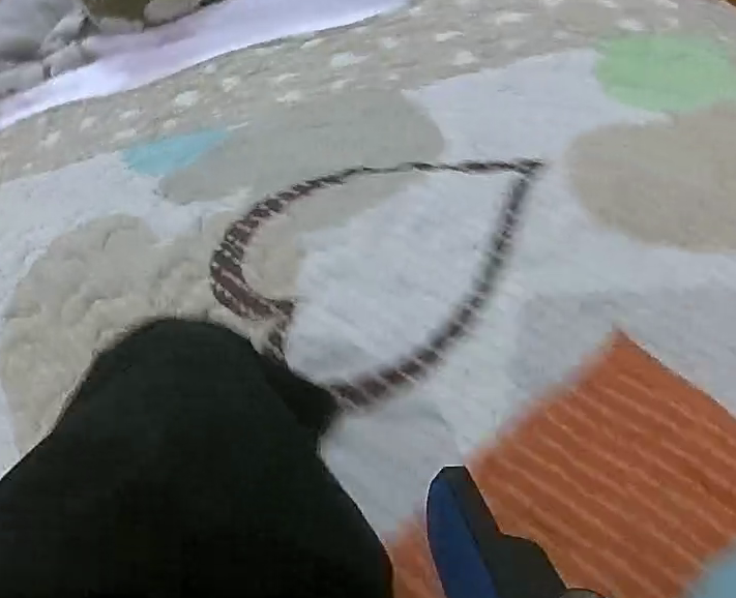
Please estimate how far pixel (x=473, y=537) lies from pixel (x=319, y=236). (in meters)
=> 0.150
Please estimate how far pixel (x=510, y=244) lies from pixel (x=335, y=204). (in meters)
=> 0.069
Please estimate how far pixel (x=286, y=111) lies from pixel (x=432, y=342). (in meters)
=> 0.155
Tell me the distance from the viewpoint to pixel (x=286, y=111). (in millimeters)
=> 292
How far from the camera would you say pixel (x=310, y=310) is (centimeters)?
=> 20.9
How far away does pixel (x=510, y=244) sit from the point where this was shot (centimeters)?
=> 20.6
